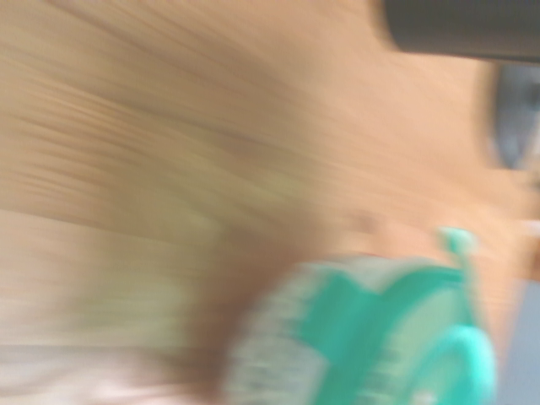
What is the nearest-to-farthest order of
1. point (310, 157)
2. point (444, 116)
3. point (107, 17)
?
point (107, 17) < point (310, 157) < point (444, 116)

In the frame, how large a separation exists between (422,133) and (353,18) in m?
0.108

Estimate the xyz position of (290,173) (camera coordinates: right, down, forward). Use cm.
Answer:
(0.9, -1.2, 24.6)

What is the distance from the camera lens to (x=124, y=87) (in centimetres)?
17.7

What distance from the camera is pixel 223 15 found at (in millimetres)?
201

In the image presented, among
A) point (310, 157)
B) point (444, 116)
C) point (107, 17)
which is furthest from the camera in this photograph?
point (444, 116)

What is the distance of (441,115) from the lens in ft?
1.142

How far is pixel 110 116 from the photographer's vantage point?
0.574 ft

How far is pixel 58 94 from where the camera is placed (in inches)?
6.35

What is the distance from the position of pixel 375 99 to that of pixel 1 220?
201mm

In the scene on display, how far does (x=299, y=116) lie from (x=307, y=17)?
4.4cm

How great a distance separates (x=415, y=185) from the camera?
34.3cm

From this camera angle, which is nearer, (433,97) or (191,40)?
(191,40)

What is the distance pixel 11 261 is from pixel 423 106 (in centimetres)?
25.5

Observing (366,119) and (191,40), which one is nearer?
(191,40)

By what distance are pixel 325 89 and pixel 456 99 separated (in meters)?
0.150

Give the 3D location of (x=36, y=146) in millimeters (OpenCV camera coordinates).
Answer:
(-73, -16, 160)

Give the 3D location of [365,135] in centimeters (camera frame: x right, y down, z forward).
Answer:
(5.3, -3.5, 28.6)

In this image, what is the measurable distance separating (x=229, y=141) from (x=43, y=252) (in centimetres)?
8.4

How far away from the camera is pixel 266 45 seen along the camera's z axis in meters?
0.219

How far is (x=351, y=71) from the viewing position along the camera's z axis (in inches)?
10.40

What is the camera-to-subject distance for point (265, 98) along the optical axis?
0.735ft

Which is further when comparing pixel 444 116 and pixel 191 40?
pixel 444 116
